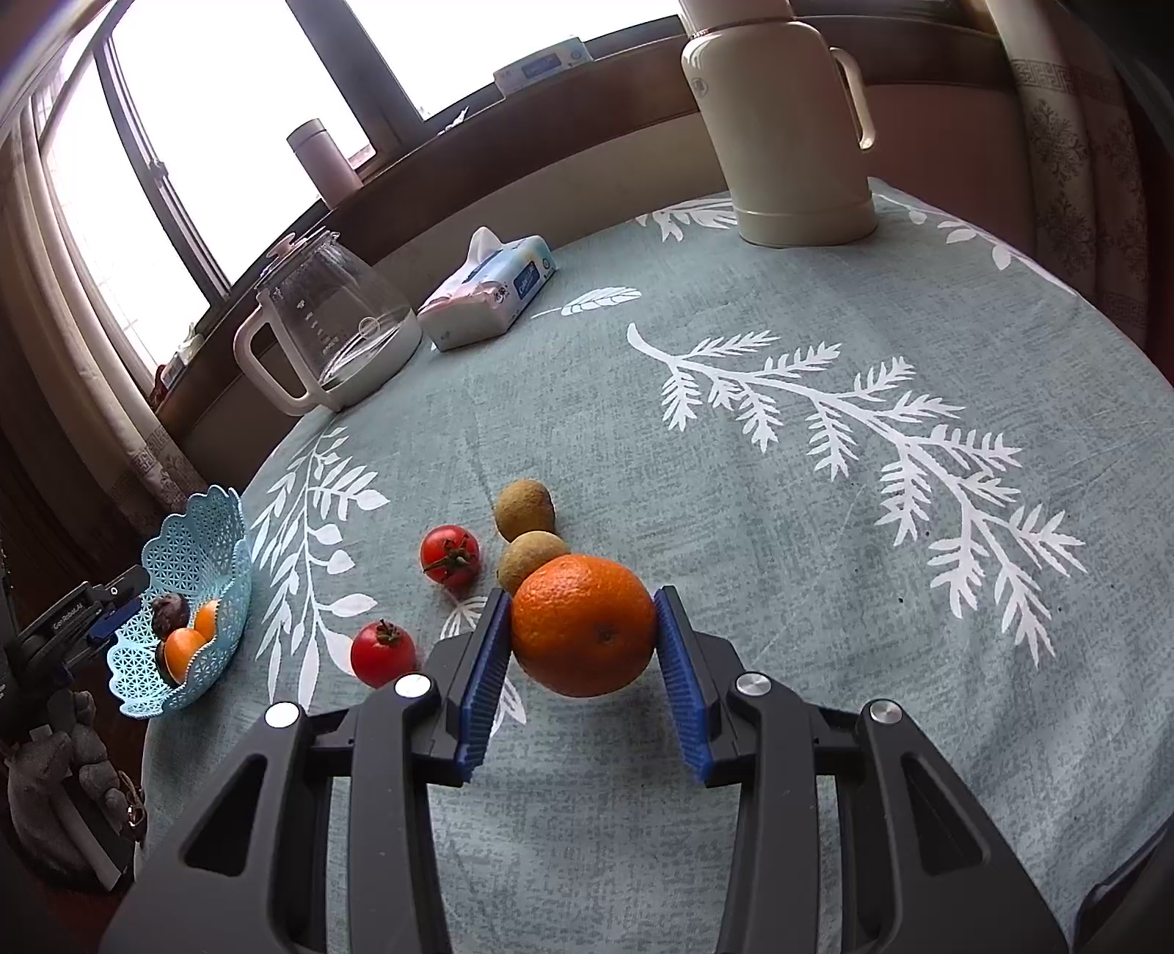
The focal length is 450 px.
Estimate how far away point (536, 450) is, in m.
0.238
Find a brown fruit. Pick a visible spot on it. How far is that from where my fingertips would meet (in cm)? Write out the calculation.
Where the fingertips would meet: at (587, 609), depth ≈ 12.9 cm
Brown fruit: at (523, 508), depth ≈ 18.1 cm
Forward = object depth - fingertip depth = 18.1 - 12.9 = 5.2 cm
Right of the fingertips ≈ -2.5 cm
Down from the fingertips ≈ -2.7 cm
Total distance = sqrt(forward^2 + right^2 + down^2) = sqrt(5.2^2 + (-2.5)^2 + (-2.7)^2) = 6.4 cm
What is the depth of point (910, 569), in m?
0.113
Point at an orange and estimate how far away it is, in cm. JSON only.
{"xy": [585, 617], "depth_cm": 10.4}
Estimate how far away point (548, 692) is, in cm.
14.3
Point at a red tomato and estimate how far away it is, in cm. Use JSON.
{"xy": [381, 650], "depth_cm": 16.0}
